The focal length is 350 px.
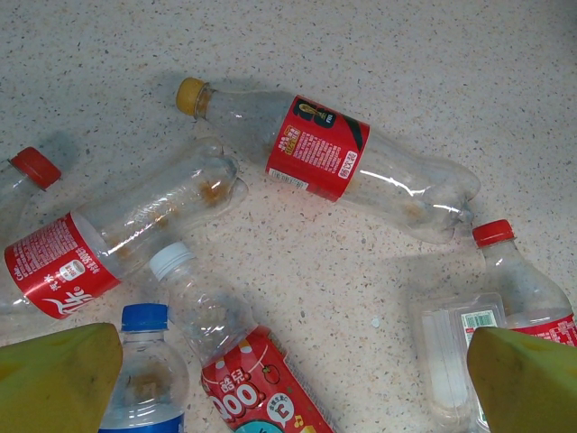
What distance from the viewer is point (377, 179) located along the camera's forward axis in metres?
0.270

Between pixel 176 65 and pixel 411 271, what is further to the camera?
pixel 176 65

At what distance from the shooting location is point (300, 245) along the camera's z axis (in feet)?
1.013

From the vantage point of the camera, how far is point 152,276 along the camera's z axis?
11.24 inches

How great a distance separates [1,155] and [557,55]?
597 mm

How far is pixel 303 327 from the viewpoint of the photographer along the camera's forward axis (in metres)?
0.290

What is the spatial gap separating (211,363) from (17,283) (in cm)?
12.9

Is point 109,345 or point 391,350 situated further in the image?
point 391,350

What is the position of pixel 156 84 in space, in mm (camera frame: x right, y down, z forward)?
(-126, -125, 332)

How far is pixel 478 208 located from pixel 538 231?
0.067 meters

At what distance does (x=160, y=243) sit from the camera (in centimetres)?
25.7

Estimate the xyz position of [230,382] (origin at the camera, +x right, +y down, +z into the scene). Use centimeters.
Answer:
(-3.6, 10.4, 21.8)

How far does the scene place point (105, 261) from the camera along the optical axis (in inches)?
9.12

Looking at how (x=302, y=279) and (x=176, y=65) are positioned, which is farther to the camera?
(x=176, y=65)

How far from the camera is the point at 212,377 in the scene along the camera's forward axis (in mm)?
223

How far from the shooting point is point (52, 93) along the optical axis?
1.031 feet

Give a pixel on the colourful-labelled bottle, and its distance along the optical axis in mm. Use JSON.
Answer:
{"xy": [256, 383], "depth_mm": 218}

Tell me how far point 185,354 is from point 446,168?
25.4 centimetres
